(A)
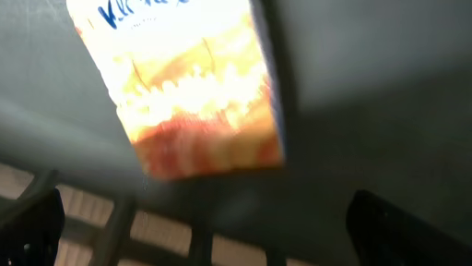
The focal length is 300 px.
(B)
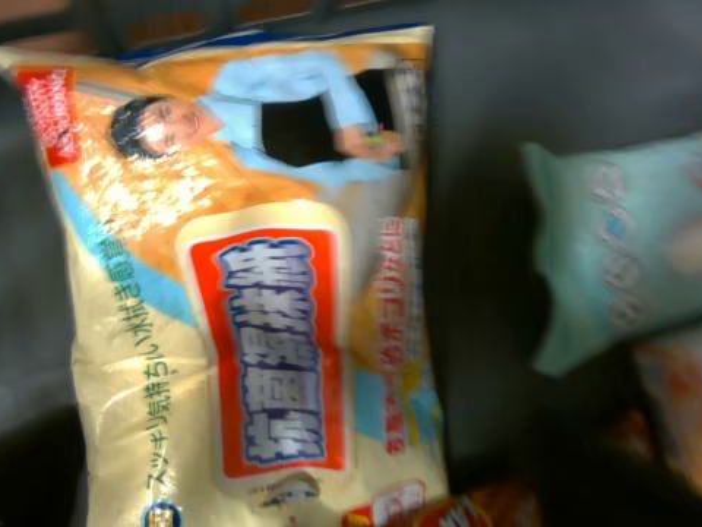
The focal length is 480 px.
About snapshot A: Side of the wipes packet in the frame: left.
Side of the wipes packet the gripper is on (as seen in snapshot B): left
